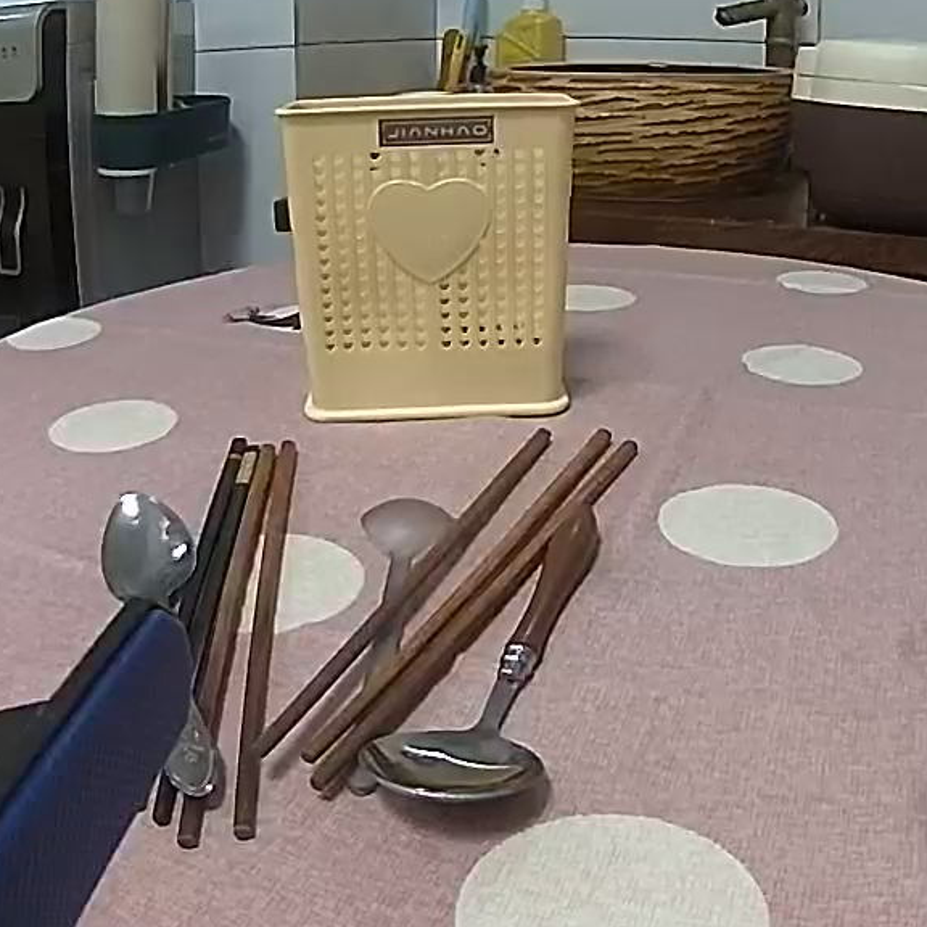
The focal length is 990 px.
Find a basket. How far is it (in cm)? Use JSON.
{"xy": [425, 208], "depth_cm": 45.5}
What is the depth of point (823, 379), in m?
0.55
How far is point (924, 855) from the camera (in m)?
0.21
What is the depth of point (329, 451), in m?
0.45
